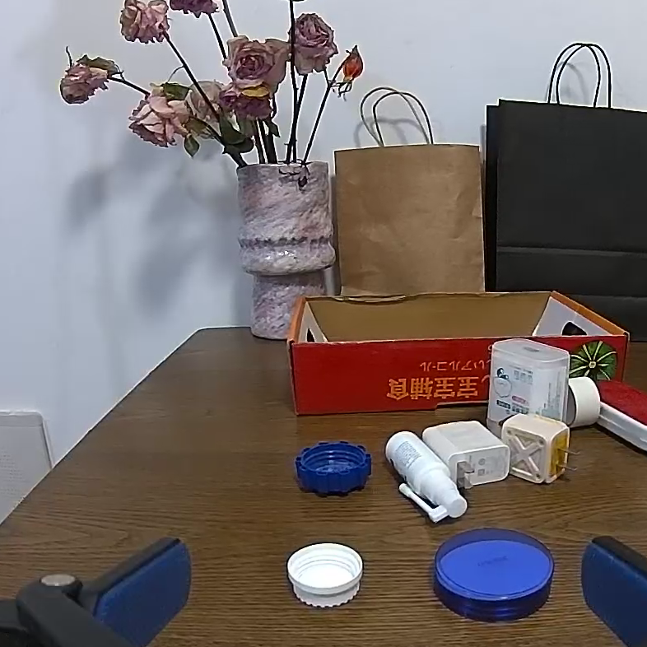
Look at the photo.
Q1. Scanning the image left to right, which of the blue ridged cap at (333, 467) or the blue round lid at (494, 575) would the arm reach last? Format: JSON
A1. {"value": "the blue round lid"}

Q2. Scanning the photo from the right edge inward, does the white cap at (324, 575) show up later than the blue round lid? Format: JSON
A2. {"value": "yes"}

